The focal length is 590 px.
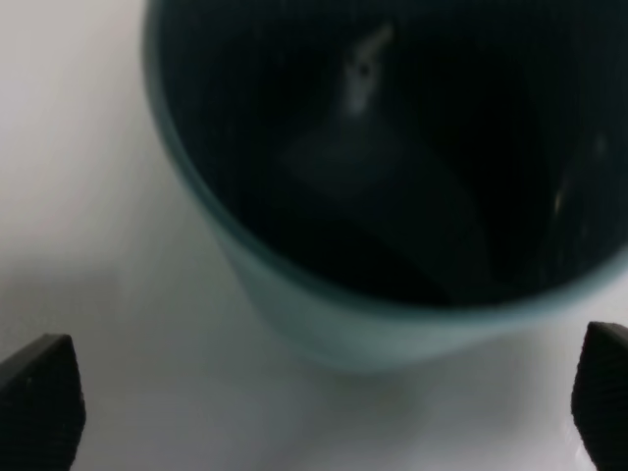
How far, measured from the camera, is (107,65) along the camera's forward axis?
0.191m

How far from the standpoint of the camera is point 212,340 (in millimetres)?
156
